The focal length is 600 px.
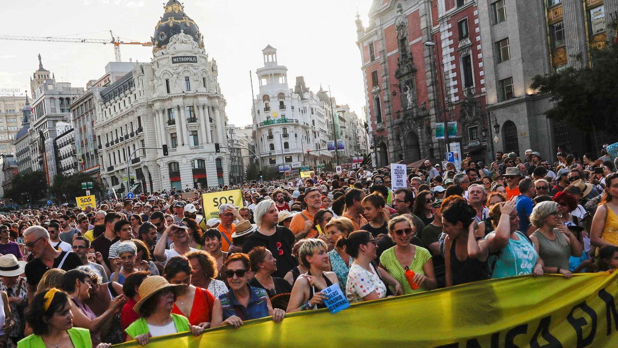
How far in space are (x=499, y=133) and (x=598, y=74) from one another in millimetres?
13348

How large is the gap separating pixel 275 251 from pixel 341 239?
1.72 m

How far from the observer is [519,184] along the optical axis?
9.18 metres

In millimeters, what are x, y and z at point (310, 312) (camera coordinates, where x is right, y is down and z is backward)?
(14, 1036, -4416)

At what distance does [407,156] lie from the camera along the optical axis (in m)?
54.7

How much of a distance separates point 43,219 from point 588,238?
19.4m

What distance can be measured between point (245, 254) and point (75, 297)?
1.52m

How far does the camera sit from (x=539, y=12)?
35.5 meters

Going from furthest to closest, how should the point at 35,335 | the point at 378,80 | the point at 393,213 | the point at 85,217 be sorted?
the point at 378,80, the point at 85,217, the point at 393,213, the point at 35,335

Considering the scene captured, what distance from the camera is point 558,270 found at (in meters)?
5.25

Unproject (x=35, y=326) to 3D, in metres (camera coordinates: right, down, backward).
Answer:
(-1.89, 1.05, -4.07)

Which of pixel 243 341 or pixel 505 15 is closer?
pixel 243 341

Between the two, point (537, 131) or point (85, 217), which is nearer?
point (85, 217)

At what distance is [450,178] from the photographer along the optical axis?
17461mm

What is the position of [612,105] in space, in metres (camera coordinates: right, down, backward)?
(13.00, -2.90, -25.84)

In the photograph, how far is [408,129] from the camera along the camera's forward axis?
2125 inches

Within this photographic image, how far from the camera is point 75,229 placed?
12.7m

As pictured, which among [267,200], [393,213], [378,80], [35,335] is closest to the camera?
[35,335]

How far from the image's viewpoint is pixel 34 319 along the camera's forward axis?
407 cm

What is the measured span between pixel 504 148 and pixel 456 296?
3567cm

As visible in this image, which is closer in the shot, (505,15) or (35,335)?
(35,335)

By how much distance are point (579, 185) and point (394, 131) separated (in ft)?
158

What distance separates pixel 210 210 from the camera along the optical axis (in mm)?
16458
